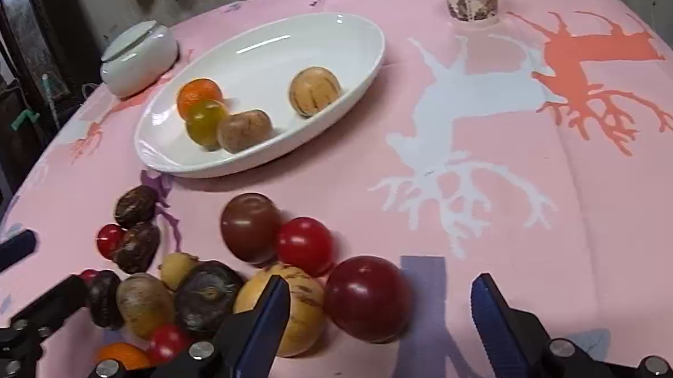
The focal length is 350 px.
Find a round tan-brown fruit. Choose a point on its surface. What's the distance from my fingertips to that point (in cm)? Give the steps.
Where the fingertips would meet: at (385, 288), depth: about 12.9 cm
Round tan-brown fruit: at (313, 88), depth: about 24.6 cm
Ahead = object depth - fingertip depth = 24.6 - 12.9 = 11.7 cm
Right of the fingertips: about -5.2 cm
Down from the fingertips: about -11.4 cm
Total distance = sqrt(ahead^2 + right^2 + down^2) = sqrt(11.7^2 + (-5.2)^2 + (-11.4)^2) = 17.1 cm
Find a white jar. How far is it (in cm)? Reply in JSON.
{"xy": [141, 54], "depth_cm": 39.0}
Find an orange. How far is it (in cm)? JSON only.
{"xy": [197, 90], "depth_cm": 27.5}
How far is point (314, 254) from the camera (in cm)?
17.2
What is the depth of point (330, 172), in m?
0.233
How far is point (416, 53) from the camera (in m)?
0.311
